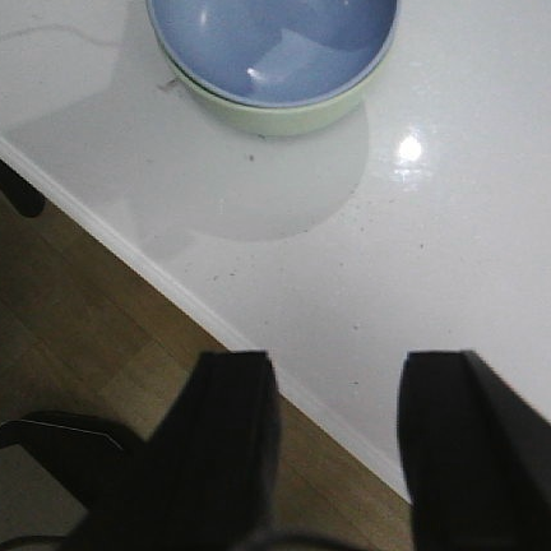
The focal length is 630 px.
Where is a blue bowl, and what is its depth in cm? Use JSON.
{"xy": [283, 24], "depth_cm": 39.0}
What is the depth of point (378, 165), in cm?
37.8
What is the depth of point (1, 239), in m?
1.214
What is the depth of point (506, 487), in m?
0.079
